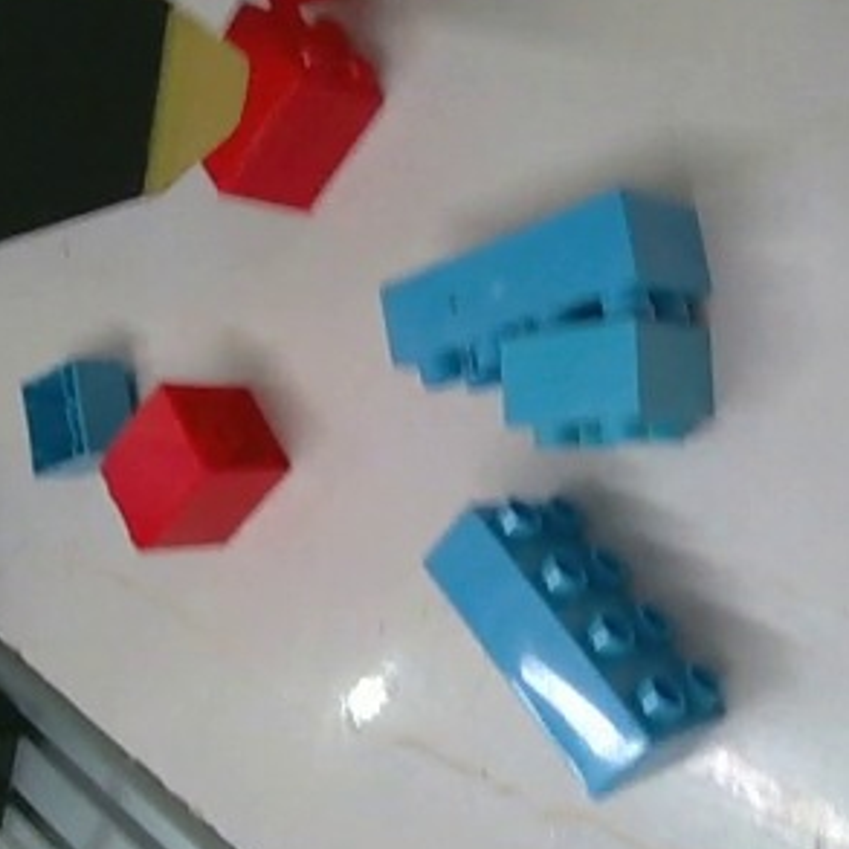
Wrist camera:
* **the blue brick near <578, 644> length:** 6.1 cm
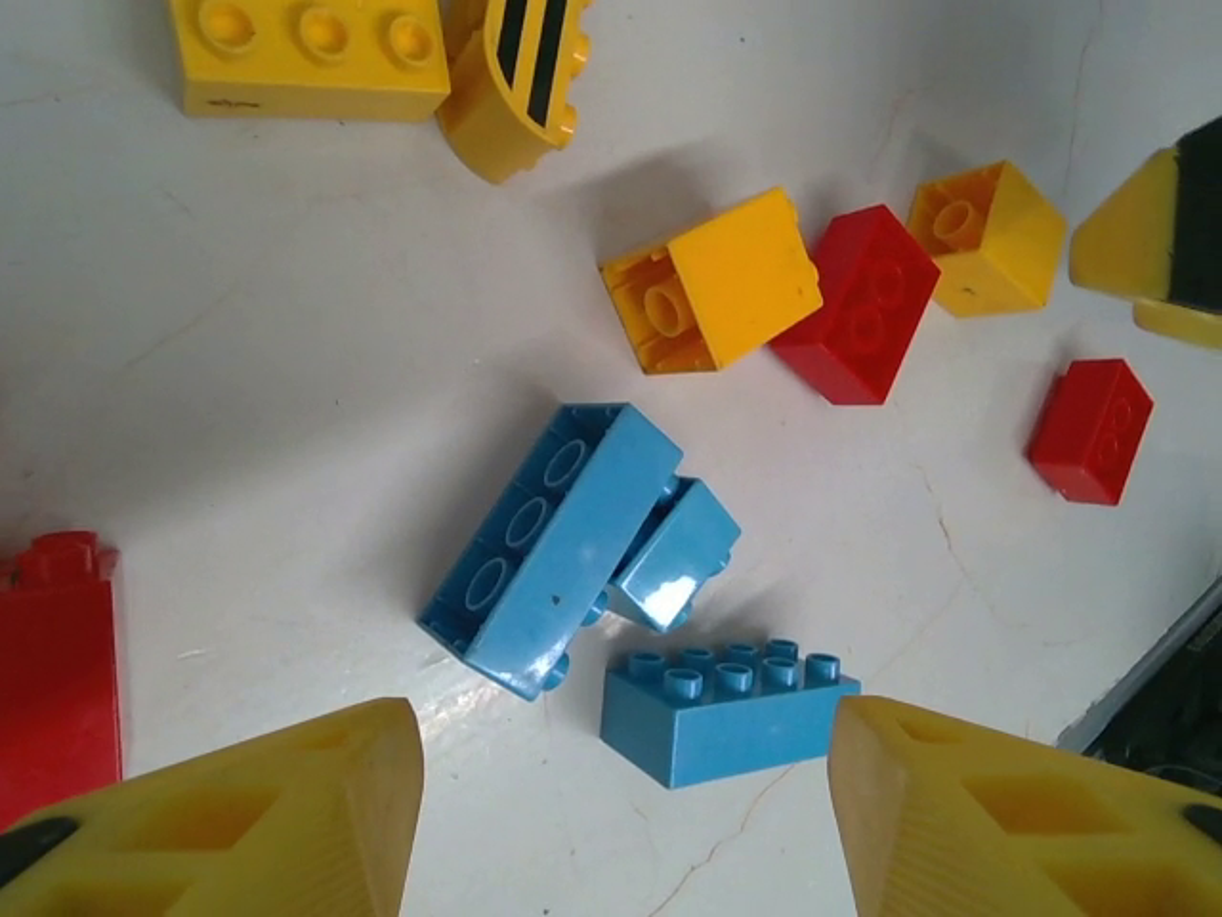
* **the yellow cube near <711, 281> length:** 4.9 cm
